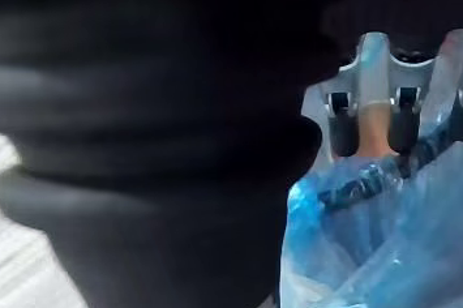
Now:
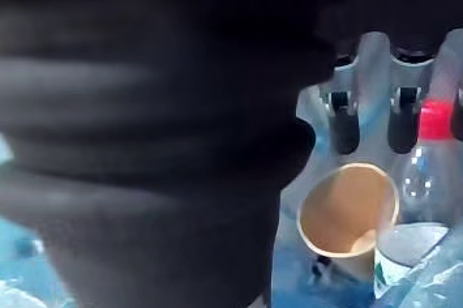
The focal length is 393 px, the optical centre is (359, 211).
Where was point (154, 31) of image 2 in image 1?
on the gripper
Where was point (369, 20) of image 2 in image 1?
on the gripper
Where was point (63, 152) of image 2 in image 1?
on the gripper
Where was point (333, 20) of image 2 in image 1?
on the gripper
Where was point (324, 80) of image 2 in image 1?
on the gripper
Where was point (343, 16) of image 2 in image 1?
on the gripper
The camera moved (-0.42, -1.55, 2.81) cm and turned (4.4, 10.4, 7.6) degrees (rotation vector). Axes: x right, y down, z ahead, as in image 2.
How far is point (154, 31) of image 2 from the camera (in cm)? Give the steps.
Match in image 1: it moves with the camera, so can't triangulate
Estimated depth ≈ 4.2 cm
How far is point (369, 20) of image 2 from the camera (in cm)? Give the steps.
Match in image 1: it moves with the camera, so can't triangulate
Estimated depth ≈ 7.3 cm
